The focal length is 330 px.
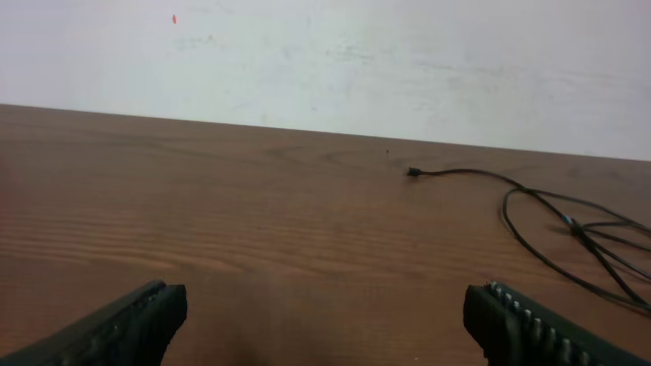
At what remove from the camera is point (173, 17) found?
50.1 cm

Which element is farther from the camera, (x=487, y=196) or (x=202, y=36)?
(x=202, y=36)

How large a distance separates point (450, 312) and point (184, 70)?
0.523m

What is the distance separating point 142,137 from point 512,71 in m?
0.637

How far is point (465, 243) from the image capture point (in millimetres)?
383

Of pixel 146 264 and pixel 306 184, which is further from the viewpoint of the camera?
pixel 306 184

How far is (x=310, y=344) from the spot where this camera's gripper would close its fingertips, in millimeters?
186

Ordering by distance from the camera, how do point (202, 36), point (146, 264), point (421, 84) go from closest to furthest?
point (146, 264) < point (202, 36) < point (421, 84)

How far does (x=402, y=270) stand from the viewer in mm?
335

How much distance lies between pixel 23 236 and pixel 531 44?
74.8 cm

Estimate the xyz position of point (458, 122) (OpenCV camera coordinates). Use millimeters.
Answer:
(247, -117, 627)

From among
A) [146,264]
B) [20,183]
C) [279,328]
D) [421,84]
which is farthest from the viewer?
[421,84]

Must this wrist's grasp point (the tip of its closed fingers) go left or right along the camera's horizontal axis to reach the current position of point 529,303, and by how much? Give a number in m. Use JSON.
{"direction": "right", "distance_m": 0.046}

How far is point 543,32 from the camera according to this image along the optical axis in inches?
21.70

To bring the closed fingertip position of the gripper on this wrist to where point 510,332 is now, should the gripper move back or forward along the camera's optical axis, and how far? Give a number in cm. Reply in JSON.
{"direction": "back", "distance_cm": 2.0}

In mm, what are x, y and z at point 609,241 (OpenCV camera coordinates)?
(358, 73, 416)

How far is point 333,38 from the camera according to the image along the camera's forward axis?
53.3 centimetres

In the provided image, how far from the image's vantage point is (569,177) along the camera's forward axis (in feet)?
1.854

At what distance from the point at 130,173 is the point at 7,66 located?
0.316 meters

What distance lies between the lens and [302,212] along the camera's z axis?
40.0 cm

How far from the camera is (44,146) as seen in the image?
46.5 centimetres

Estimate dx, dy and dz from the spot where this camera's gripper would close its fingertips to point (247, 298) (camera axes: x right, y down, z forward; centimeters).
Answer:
(-6.9, 6.6, 19.1)

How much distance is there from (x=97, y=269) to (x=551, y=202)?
57.3 cm

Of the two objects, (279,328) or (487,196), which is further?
(487,196)

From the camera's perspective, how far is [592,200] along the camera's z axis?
1.652 feet

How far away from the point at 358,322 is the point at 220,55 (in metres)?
0.461

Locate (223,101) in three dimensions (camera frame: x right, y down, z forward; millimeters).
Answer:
(-183, -144, 574)
